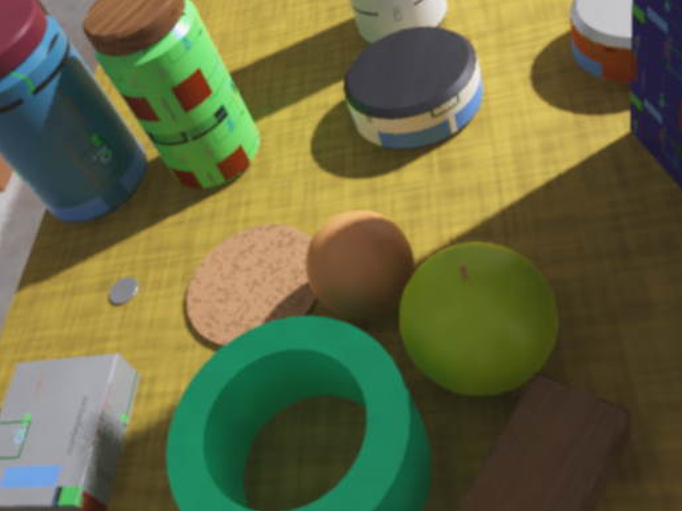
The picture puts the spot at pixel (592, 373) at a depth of 34.6 cm.
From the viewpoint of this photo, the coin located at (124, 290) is 46.1 cm away.
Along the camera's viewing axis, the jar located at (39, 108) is 43.5 cm out.
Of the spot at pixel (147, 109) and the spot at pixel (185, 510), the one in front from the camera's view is the spot at pixel (185, 510).
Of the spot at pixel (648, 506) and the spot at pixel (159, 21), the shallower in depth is the spot at pixel (648, 506).
